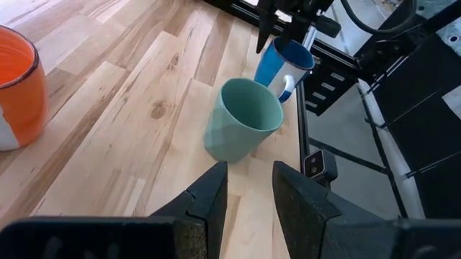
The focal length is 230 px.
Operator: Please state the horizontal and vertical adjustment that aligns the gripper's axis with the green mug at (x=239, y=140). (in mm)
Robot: Left: 2 millimeters, then down: 53 millimeters
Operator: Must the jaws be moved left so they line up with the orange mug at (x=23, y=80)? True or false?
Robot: True
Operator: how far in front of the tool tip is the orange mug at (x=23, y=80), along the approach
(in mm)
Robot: 97 millimeters
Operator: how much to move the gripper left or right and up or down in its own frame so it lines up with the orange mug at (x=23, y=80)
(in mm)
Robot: Left: 183 millimeters, then up: 30 millimeters
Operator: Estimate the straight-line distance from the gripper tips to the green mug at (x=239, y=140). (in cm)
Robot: 17.7 centimeters
